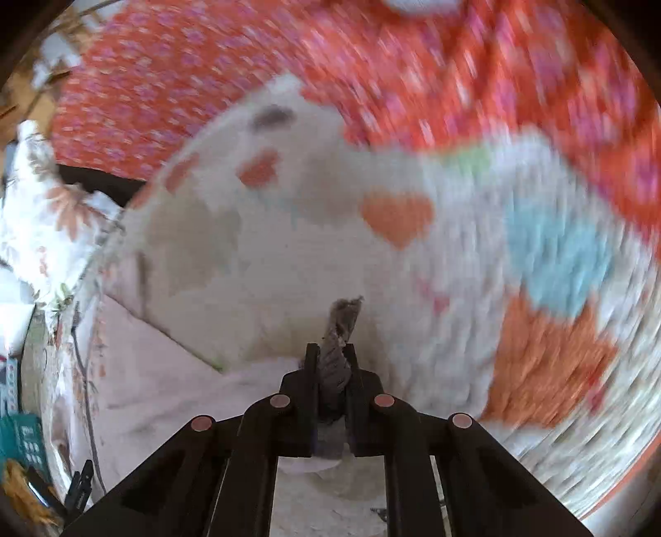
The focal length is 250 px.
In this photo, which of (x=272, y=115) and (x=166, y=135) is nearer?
(x=272, y=115)

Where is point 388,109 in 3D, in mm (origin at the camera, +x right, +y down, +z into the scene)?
(61, -174, 205)

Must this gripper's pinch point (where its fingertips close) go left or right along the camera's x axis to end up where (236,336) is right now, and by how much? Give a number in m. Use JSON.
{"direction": "left", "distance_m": 0.071}

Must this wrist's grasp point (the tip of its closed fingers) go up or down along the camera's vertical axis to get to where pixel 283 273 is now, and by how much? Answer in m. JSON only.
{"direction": "up", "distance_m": 0.045}

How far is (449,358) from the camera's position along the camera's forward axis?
0.418 feet

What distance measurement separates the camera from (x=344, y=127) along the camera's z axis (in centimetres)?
24.5

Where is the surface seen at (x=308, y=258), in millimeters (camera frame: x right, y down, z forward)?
(-14, -19, 193)

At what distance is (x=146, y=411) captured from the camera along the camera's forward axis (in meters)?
0.176

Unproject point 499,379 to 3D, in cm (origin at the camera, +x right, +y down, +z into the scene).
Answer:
(9.6, 5.3, 11.1)

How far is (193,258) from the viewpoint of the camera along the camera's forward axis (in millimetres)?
242

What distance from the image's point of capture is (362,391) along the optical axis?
85 millimetres

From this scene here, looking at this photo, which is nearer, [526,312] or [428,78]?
[526,312]

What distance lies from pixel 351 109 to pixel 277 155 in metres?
0.102

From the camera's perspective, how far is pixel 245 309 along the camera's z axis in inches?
7.62

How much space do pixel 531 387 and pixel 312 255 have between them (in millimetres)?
176

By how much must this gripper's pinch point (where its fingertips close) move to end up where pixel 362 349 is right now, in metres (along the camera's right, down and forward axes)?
(0.020, 0.004, 0.021)

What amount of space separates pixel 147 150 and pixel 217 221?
1.192ft

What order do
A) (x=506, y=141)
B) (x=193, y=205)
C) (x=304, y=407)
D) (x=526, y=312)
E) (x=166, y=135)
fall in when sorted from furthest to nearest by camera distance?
(x=166, y=135)
(x=193, y=205)
(x=506, y=141)
(x=526, y=312)
(x=304, y=407)

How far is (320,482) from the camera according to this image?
120 millimetres

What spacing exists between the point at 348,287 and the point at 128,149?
21.60 inches

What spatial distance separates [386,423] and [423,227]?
139mm

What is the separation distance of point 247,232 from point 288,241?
0.166 feet

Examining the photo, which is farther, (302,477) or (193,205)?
(193,205)

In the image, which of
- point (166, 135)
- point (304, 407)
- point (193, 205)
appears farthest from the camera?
point (166, 135)

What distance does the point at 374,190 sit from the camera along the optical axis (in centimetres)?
19.8

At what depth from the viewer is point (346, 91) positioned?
0.803 ft

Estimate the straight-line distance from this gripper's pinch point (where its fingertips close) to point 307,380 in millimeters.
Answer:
40
